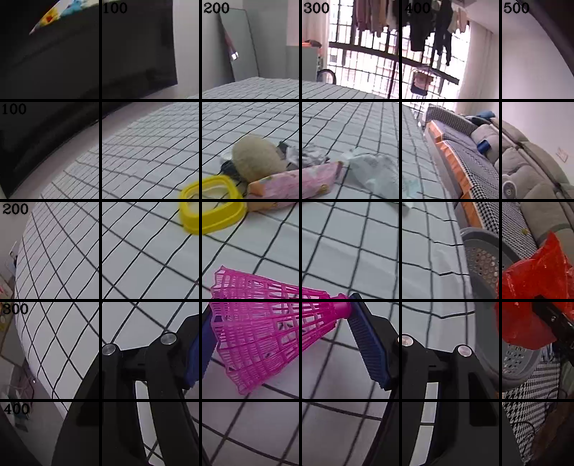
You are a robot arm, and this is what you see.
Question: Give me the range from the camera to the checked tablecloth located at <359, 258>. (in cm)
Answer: That's 19.3 centimeters.

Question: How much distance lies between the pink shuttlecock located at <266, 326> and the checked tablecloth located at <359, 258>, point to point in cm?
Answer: I get 12.8 centimeters.

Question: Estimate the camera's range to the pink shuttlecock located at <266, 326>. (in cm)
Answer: 9.3 centimeters or so.

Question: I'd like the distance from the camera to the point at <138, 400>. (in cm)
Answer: Roughly 9.9 centimeters.

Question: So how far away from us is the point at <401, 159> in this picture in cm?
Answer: About 33.6 centimeters from the camera.

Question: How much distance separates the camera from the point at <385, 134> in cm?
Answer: 41.8 centimeters or so.

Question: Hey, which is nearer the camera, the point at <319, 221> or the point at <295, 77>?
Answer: The point at <319, 221>, by the look of it.

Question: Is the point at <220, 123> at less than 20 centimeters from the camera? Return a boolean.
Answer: false

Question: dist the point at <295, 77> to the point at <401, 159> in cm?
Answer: I'd say 221.6 centimeters.

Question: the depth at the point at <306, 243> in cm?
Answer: Roughly 20.2 centimeters from the viewpoint.

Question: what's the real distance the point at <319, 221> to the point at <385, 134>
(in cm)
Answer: About 34.9 centimeters apart.

